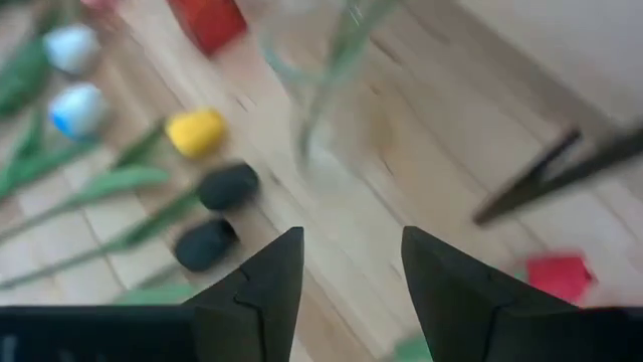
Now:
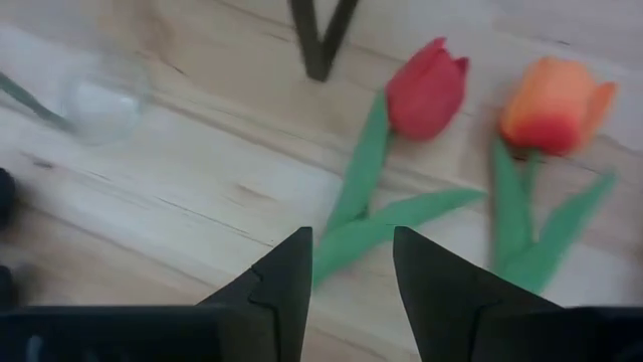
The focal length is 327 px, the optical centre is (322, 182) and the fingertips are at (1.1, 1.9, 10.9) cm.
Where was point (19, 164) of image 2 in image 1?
[261, 171]
